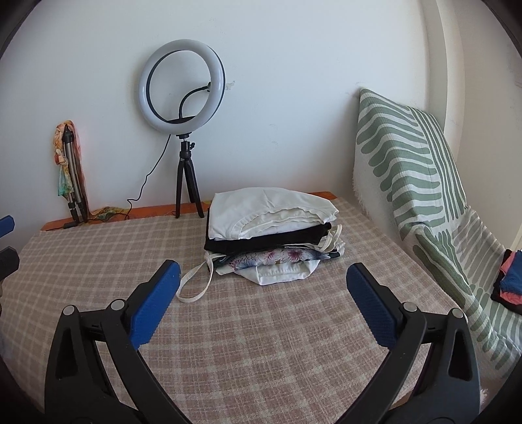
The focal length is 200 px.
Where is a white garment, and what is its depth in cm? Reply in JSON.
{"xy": [251, 212], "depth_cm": 41.1}
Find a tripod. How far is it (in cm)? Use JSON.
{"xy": [185, 164], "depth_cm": 49.3}
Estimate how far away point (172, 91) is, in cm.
44.9
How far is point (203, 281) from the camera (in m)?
0.34
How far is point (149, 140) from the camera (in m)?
0.50
